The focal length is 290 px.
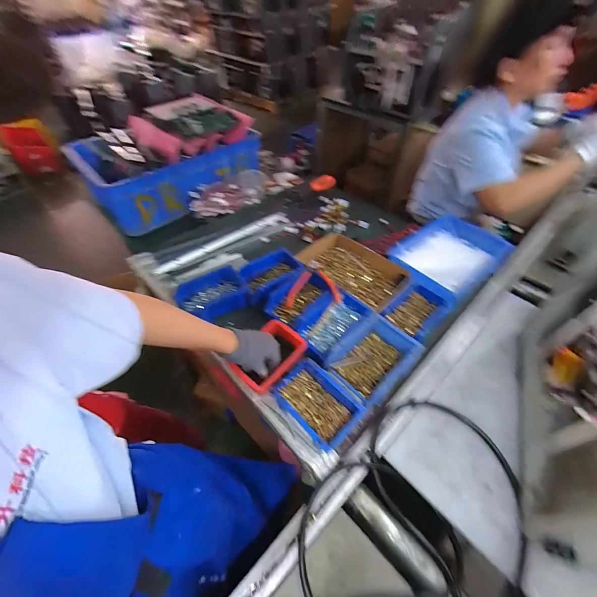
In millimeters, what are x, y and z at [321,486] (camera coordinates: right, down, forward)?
(42, 336, 524)

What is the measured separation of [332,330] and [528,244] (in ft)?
2.537

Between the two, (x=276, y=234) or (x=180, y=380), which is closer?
(x=276, y=234)

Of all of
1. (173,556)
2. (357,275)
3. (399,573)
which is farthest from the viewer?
(357,275)

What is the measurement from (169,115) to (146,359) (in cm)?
97.8

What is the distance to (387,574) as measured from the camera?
17.16 inches

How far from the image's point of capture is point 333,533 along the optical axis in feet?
1.565

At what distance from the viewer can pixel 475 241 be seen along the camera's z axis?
863mm

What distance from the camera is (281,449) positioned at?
70.7 cm

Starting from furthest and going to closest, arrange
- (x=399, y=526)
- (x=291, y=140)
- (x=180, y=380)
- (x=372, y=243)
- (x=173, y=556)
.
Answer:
(x=291, y=140)
(x=180, y=380)
(x=372, y=243)
(x=399, y=526)
(x=173, y=556)

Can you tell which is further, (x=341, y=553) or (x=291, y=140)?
(x=291, y=140)

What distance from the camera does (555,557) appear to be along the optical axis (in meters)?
0.435

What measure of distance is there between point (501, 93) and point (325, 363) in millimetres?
946

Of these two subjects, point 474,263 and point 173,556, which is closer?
point 173,556

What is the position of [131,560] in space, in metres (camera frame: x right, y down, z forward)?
(-0.164, 0.258, 0.289)

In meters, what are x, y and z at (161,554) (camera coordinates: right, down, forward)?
(-0.165, 0.310, 0.354)

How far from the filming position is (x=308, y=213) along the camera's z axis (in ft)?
3.303

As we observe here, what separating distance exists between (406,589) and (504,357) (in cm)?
49.9

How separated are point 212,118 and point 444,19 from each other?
0.963 m

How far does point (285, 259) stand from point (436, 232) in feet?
1.506

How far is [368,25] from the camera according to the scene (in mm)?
2026

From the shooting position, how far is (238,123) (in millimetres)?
1104

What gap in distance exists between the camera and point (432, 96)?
1532 millimetres
